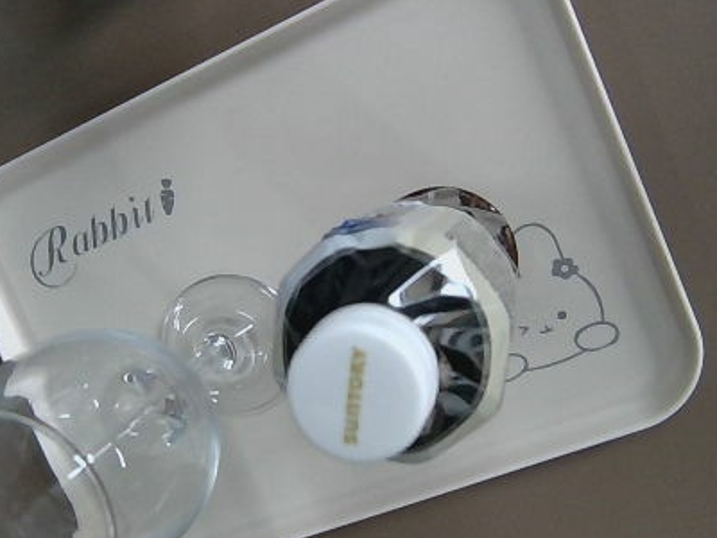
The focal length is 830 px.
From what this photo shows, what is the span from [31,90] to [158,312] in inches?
4.85

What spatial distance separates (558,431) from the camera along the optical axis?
1.236 ft

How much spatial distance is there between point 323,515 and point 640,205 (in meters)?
0.204

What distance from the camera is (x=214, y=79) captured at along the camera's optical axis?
377mm

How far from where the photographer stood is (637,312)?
0.364 meters

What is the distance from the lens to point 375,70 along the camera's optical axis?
0.367m

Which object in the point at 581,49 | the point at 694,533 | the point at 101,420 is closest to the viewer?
the point at 101,420

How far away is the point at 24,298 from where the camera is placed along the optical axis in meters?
0.410

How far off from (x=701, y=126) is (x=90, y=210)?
27.6cm

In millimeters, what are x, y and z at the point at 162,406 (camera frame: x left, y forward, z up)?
(59, 243, -41)

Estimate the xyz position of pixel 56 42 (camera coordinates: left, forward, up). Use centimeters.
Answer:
(14.3, 38.8, 10.7)

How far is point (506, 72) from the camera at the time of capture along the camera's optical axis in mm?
359

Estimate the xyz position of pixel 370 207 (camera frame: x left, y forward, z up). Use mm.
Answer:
(-5, 376, 28)

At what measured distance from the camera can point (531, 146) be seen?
362 millimetres

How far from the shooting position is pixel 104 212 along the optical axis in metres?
0.396

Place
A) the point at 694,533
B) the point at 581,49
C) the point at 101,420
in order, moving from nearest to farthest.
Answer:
the point at 101,420 → the point at 581,49 → the point at 694,533

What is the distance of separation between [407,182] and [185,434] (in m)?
0.169

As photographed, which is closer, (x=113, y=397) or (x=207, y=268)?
(x=113, y=397)

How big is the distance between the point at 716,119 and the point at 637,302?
0.265 feet

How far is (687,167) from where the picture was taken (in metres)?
0.354

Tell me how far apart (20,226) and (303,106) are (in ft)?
0.510

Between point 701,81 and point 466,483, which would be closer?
point 701,81

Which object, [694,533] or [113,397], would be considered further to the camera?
[694,533]
